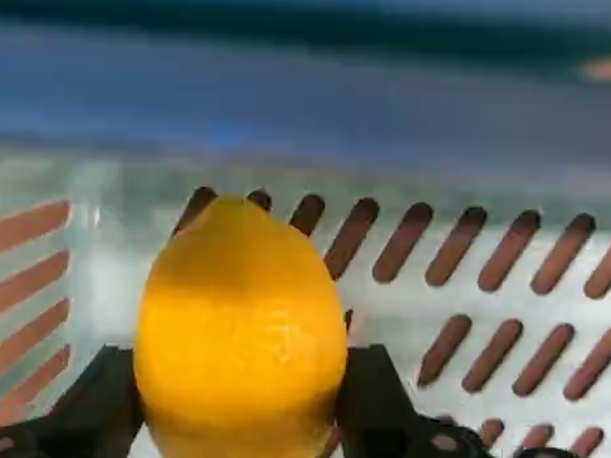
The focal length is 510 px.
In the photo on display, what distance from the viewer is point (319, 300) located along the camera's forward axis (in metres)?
0.122

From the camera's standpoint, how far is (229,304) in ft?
0.371

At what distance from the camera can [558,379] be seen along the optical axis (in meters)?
0.225

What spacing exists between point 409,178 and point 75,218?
0.132 meters

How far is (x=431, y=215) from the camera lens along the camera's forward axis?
8.17 inches

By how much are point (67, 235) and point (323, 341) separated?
11.6cm

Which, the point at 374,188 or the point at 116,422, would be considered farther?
the point at 374,188

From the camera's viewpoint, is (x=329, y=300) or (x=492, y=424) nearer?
(x=329, y=300)

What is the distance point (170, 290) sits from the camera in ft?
0.387

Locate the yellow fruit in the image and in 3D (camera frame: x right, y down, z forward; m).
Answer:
(240,343), at (-0.014, 0.025, 0.111)

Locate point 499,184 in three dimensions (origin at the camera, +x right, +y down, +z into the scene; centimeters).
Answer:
(7.7, -1.8, 20.5)

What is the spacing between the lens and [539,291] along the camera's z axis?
216mm

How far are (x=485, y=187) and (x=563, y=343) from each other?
7.6 centimetres

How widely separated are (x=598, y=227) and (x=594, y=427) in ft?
0.294

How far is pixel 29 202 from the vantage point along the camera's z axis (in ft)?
0.517

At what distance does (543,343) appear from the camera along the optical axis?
221mm

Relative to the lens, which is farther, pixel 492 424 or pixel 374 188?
pixel 492 424

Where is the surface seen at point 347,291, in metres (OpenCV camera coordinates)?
(0.017, 0.026, 0.215)
